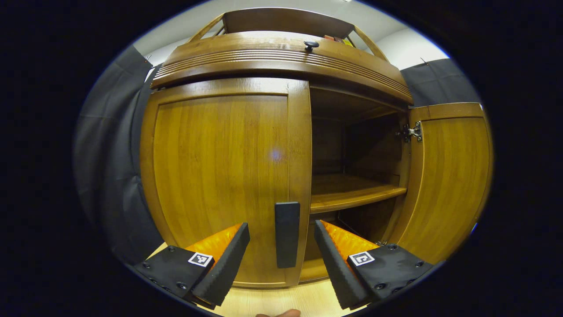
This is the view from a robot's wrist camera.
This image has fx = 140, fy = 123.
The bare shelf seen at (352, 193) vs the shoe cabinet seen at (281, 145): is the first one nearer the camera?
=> no
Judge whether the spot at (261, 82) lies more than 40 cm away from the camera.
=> no
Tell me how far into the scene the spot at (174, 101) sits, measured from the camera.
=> 14.9 cm
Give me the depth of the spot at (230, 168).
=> 17.7 cm
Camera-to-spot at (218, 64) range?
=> 14.7 cm
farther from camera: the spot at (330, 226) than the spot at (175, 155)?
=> no
